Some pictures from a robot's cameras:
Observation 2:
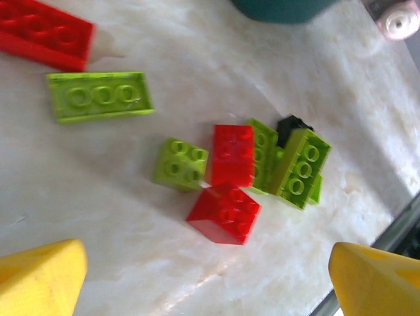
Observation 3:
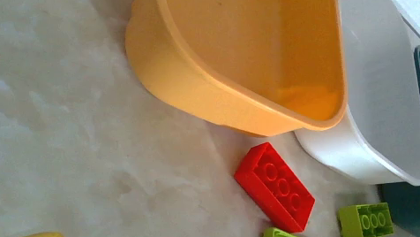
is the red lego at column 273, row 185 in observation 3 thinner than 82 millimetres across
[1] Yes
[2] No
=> 1
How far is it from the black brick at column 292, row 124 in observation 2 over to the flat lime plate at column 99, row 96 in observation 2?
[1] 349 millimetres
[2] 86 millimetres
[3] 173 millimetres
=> 3
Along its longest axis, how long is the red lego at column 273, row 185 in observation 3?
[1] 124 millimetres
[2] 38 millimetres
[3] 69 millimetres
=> 3
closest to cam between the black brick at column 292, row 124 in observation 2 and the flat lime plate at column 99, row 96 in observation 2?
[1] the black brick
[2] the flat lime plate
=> 2
